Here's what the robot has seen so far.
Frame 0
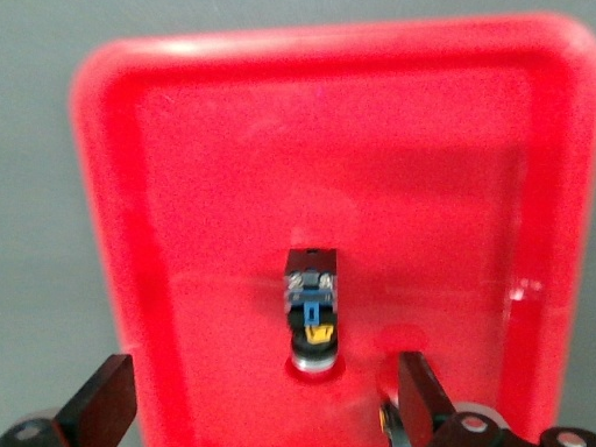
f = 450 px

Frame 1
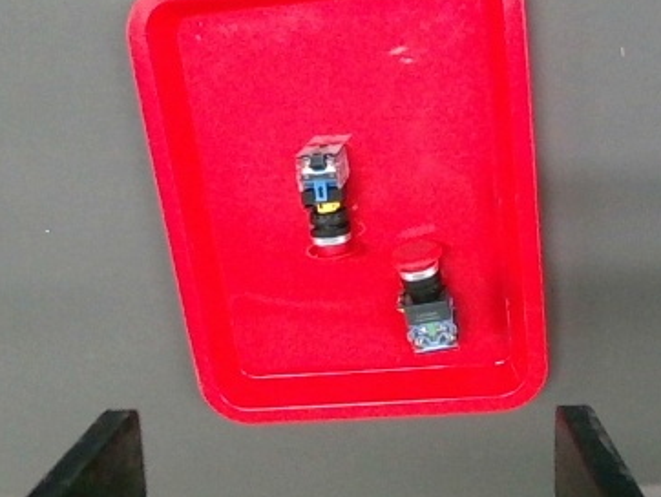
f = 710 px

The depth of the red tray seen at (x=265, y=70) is 500 mm.
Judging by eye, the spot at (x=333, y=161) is 482 mm from the camera.
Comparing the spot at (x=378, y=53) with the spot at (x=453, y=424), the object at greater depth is the spot at (x=453, y=424).
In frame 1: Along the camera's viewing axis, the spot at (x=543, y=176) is 492 mm out.
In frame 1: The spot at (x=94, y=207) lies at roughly 560 mm from the camera.
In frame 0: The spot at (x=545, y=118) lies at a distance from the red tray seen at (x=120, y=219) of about 239 mm.
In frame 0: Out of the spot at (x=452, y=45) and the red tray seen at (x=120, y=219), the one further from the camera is the red tray seen at (x=120, y=219).
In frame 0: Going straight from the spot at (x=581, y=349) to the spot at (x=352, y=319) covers 151 mm.
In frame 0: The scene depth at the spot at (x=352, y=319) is 298 mm.
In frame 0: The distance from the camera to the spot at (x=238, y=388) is 324 mm.
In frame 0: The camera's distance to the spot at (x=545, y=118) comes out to 233 mm.
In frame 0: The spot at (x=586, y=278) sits 277 mm from the camera.
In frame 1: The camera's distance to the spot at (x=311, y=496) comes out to 620 mm.
